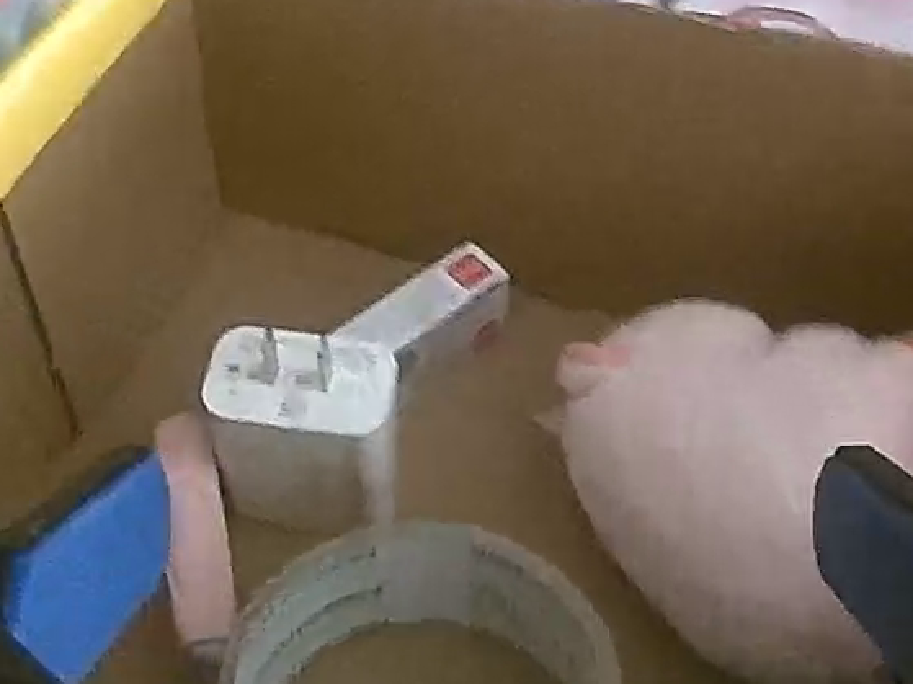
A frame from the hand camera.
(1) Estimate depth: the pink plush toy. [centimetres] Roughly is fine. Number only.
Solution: 27
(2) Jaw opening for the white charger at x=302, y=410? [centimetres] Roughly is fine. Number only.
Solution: 4
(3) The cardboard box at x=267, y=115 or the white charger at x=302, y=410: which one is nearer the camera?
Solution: white charger
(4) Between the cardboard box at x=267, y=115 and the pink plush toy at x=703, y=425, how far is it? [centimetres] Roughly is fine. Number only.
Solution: 16
